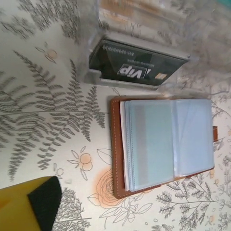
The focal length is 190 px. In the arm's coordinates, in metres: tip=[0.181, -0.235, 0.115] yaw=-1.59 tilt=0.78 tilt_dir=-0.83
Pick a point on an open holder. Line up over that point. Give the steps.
Open holder: at (115, 144)
Spot straight below the gripper: (84, 157)
Gap right in the image: about 0.031 m
Gap up in the image: about 0.011 m
Image right, in the arm's axes = (cos(yaw), sin(yaw)) = (cos(-1.59), sin(-1.59)) = (-0.019, -1.000)
Image up, in the arm's axes = (-sin(yaw), cos(yaw)) = (1.000, -0.019)
Move = gap right * image right + gap up * image up = 0.031 * (-0.019, -1.000) + 0.011 * (1.000, -0.019) = (0.010, -0.031) m
New position = tip + move = (0.181, -0.235) + (0.010, -0.031) = (0.191, -0.266) m
Distance to move = sqrt(0.010^2 + (-0.031)^2) = 0.033 m
Lined up already (within 0.02 m)? 0.033 >= 0.02, so no
